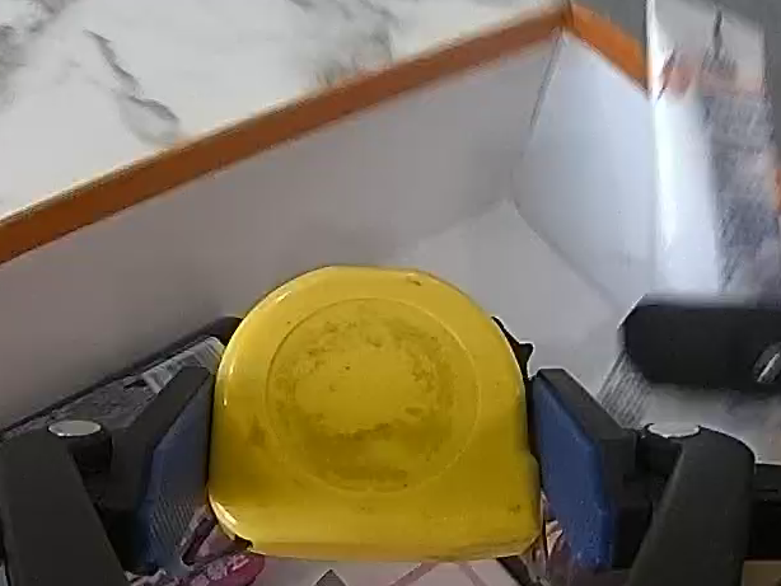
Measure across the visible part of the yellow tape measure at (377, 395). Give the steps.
Actual size ≈ 4.3 cm
Edges: (376, 561), (379, 268)
Apparent size = √((379 − 376)² + (561 − 268)²) = 293 px
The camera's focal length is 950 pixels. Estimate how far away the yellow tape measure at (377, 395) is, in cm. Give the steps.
Depth = focal length × actual size ÷ apparent size = 950 × 4.3 ÷ 293 = 13.9 cm
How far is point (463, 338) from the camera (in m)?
0.138
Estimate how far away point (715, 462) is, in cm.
9.1
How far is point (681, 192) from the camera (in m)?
0.180
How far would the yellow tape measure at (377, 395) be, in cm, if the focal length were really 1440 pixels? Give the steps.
Depth = focal length × actual size ÷ apparent size = 1440 × 4.3 ÷ 293 = 21.1 cm
